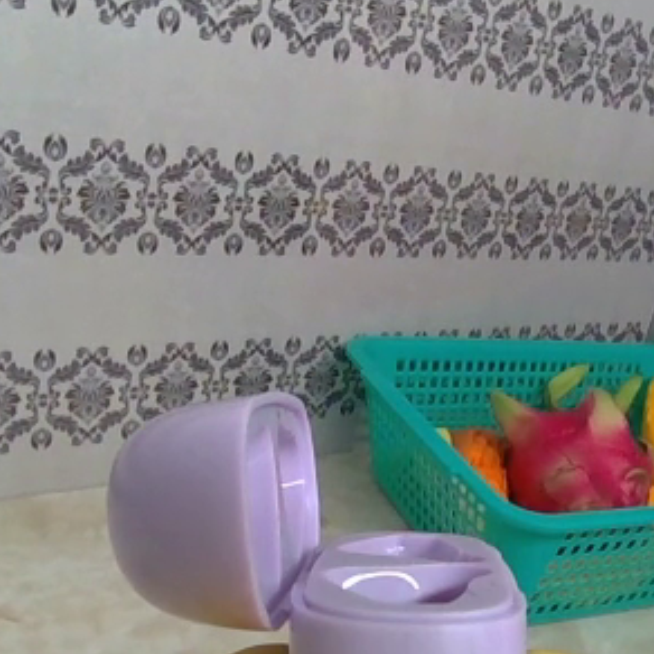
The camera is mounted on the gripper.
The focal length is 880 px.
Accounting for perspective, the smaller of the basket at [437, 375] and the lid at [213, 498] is the lid.
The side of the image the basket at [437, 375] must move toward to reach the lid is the left.
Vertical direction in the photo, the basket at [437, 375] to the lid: down.
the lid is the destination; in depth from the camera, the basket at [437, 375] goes closer
